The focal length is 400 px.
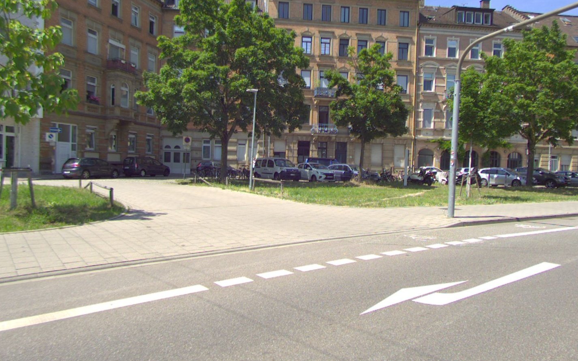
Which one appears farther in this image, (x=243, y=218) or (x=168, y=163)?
(x=168, y=163)

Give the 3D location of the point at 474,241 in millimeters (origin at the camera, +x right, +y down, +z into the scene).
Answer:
(3989, 1263, 8854)

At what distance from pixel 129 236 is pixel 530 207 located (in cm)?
1575

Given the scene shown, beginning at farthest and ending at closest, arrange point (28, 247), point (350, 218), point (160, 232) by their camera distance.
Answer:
point (350, 218) → point (160, 232) → point (28, 247)

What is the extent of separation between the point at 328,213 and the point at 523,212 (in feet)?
26.3

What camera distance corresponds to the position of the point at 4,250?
6386mm

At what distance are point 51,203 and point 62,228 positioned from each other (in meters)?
3.28

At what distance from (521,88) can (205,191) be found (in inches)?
795

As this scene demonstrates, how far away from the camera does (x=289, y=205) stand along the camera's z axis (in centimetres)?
1359

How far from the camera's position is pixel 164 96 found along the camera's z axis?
21479 millimetres

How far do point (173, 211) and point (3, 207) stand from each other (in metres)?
4.12

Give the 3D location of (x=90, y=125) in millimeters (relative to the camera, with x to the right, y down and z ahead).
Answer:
(-15703, -4180, 31132)

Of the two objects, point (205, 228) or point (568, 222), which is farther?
point (568, 222)

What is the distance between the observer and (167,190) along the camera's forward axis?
59.5ft

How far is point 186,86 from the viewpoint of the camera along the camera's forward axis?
20.1 meters

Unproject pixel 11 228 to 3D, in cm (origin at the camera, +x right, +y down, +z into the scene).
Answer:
(-557, 92, 788)

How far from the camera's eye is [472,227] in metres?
11.2

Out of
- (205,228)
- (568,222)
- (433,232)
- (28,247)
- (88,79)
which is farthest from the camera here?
(88,79)

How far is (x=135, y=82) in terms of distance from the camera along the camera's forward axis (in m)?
35.6

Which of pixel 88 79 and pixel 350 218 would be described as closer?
pixel 350 218

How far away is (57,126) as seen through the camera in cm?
2841

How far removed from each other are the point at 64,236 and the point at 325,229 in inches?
220

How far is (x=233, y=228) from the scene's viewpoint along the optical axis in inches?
359
